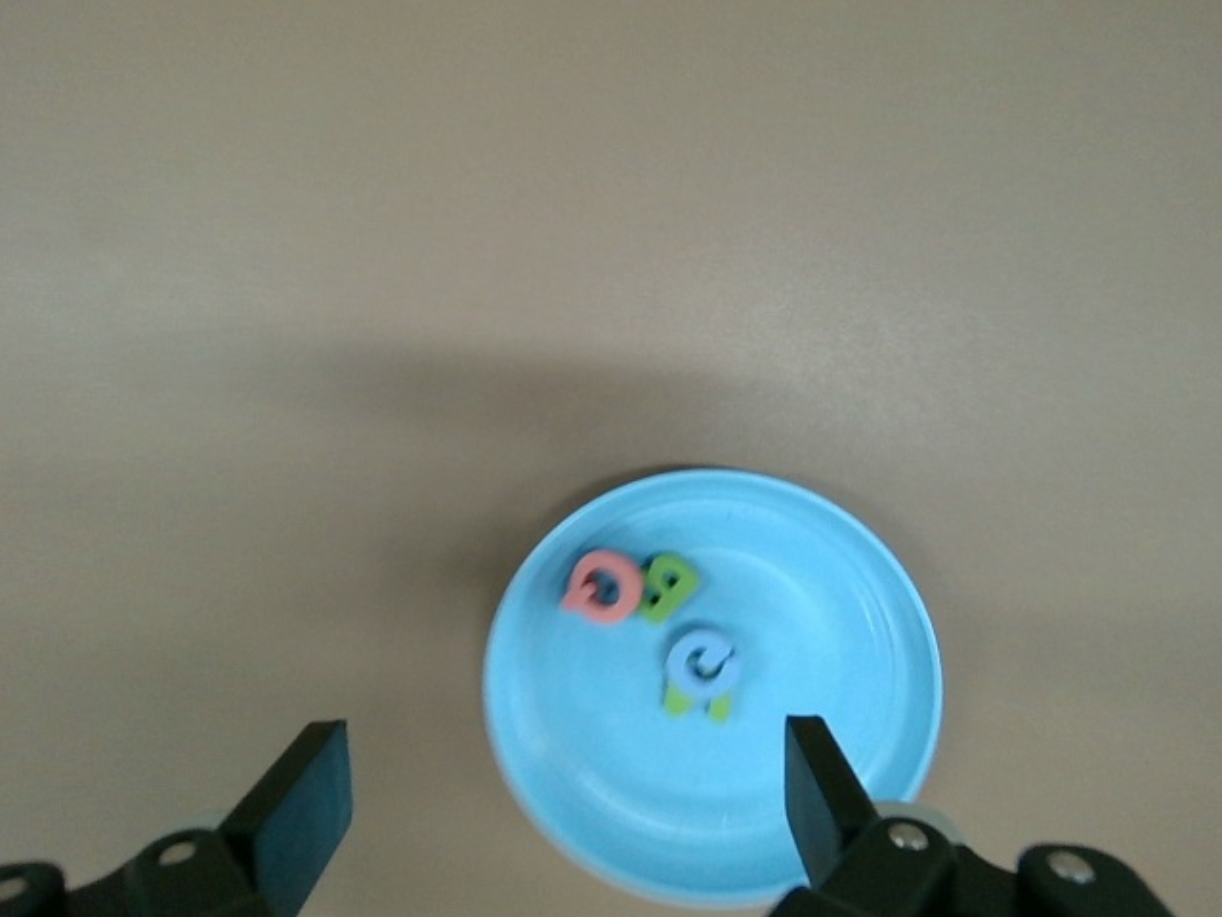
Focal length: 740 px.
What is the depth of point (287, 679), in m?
0.36
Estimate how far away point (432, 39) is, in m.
0.33
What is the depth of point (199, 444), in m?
0.35
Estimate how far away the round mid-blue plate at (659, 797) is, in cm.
32.9
